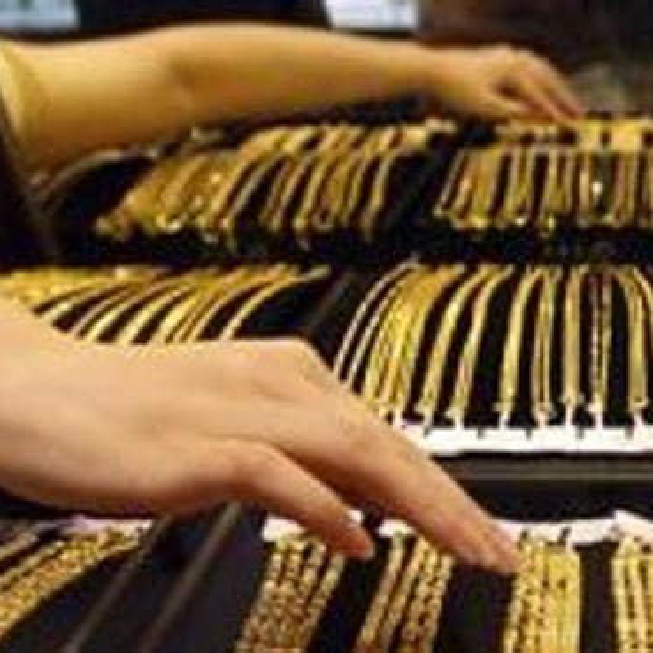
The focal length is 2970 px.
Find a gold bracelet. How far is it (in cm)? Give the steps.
Pixel: (473, 347)
Opposite edges: (455, 427), (501, 268)
Span in pixels = √((501 - 455)² + (427 - 268)²) = 166 px
Physical span ≈ 8.5 cm
Depth = focal length · physical span / span in pixels = 2970 · 8.5 / 166 = 152.1 cm
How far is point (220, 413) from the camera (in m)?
1.252
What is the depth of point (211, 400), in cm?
125.7
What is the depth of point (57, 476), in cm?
126.5
